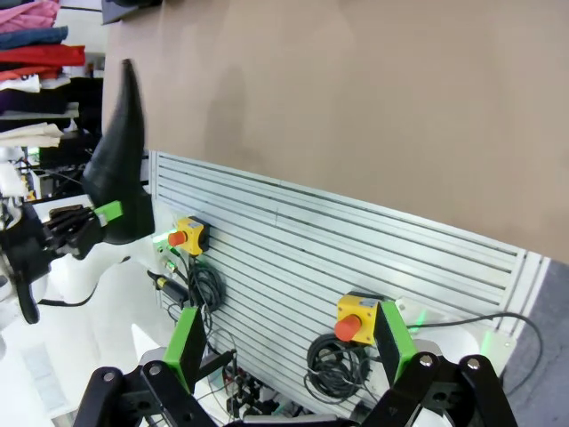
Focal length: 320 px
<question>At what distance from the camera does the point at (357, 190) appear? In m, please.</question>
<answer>Approximately 0.421 m</answer>
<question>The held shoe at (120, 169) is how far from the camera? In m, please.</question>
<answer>Approximately 0.397 m</answer>
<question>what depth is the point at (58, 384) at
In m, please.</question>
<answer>Approximately 1.444 m</answer>
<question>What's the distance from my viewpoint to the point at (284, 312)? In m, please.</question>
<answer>Approximately 0.744 m</answer>
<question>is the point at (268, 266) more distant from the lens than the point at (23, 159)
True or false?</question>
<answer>False</answer>
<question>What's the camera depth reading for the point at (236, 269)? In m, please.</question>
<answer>Approximately 0.816 m</answer>
